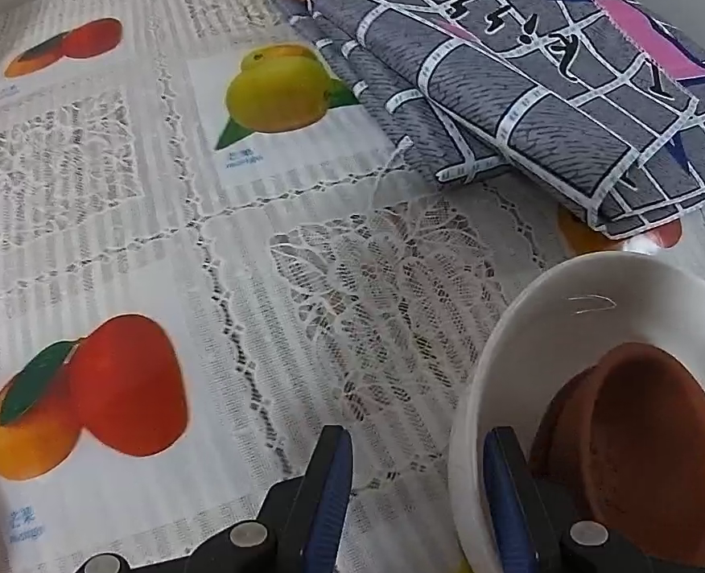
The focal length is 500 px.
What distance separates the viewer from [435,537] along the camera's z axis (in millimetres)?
143

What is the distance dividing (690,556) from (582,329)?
79mm

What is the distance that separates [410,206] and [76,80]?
8.18 inches

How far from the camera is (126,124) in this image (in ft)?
0.722

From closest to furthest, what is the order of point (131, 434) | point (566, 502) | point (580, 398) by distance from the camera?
point (566, 502), point (580, 398), point (131, 434)

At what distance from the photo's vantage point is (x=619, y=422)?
0.132 meters

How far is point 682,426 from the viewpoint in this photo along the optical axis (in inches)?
4.94

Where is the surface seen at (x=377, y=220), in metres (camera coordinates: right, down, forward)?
(0.010, -0.027, 0.201)

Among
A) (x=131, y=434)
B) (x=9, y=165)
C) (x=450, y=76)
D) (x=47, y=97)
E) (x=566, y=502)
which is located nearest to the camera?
(x=566, y=502)

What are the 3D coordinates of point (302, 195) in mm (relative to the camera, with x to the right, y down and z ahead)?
(-22, -38, 206)

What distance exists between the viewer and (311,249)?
19.1 centimetres

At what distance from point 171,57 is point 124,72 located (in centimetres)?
2.9

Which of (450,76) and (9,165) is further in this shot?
(9,165)

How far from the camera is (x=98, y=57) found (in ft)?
0.821

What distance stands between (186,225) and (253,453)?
9.5 centimetres

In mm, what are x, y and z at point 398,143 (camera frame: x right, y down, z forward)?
(20, -65, 218)

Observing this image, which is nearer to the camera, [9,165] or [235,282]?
[235,282]

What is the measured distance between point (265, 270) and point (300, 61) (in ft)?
0.421

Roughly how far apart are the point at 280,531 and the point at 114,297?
128 mm

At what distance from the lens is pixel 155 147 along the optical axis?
214 mm

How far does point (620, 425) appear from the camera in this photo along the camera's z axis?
0.434ft

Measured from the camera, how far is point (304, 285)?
18.3cm

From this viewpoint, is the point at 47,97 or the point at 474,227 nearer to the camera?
the point at 474,227
